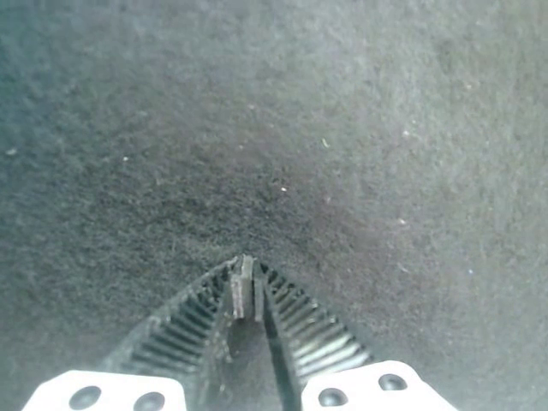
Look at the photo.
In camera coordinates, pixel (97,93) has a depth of 12.3cm.
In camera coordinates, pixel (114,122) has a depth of 12.6cm.
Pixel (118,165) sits 12.8cm from the camera.
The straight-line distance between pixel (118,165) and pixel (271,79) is 5.8cm.
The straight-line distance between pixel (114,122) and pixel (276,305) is 7.7cm.
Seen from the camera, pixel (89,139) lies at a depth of 12.5cm.
